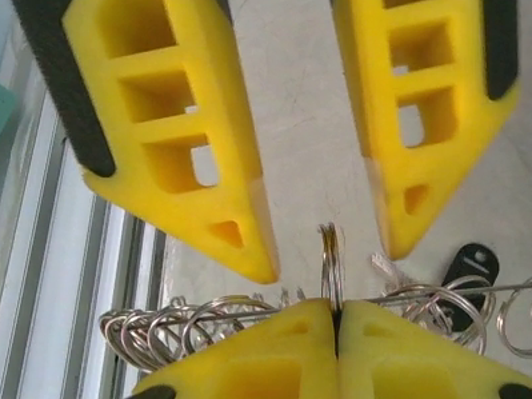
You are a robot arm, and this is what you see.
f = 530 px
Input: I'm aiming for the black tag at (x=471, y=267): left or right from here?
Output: right
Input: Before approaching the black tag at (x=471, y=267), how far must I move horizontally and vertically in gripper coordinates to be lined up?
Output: 0.070 m right / 0.105 m down
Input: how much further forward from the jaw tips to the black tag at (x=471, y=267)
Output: about 0.140 m
